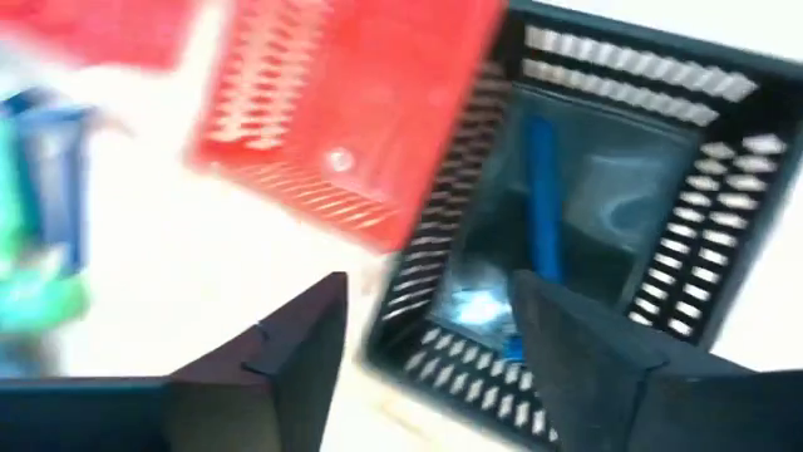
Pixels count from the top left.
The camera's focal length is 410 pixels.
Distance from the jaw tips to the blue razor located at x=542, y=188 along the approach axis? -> Estimated 8.6cm.
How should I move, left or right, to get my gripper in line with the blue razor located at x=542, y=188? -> I'd say right.
